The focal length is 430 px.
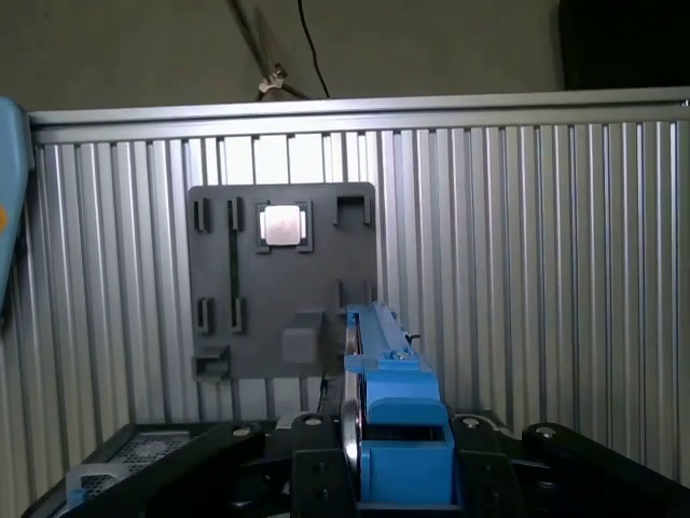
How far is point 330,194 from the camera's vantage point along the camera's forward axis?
48.1 cm

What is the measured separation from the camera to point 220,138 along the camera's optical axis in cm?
48.9

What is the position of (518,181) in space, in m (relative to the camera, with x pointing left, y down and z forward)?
(-0.203, -0.097, 0.497)

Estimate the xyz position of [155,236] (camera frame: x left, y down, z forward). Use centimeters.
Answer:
(21.3, -3.2, 48.0)

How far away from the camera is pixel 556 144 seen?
495mm

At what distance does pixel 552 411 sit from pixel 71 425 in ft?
1.814

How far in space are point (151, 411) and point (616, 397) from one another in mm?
538

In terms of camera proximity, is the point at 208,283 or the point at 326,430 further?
the point at 208,283

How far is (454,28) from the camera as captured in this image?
1.279 m

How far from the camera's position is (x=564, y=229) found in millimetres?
495

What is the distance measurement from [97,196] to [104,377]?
0.203 meters

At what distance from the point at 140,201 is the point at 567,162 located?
49.3 cm

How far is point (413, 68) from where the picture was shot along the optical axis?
1.273 meters

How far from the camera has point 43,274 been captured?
1.554 feet

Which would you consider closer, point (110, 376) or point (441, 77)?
point (110, 376)

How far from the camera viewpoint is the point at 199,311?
1.525 ft

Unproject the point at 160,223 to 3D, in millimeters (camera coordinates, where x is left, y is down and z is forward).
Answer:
(208, -46, 480)

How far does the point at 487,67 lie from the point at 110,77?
3.736 ft

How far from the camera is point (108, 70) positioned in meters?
1.275

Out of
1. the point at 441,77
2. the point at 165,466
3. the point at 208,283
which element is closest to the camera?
the point at 165,466

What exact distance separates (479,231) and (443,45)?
1008 millimetres

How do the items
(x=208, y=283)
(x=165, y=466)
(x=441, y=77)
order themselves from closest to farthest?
1. (x=165, y=466)
2. (x=208, y=283)
3. (x=441, y=77)
